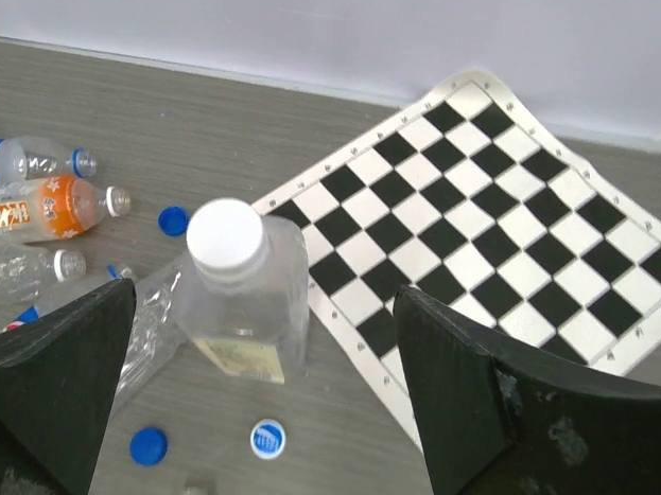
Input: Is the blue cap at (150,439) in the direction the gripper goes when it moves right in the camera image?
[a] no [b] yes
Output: a
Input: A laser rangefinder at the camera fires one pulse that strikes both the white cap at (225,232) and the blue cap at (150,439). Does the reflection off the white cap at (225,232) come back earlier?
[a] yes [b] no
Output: a
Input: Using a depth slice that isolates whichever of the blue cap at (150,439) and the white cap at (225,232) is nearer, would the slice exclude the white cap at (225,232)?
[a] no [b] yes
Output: a
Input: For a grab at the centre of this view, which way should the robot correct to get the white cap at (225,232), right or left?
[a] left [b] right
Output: a
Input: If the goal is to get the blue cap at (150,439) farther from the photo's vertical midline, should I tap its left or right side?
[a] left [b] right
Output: b
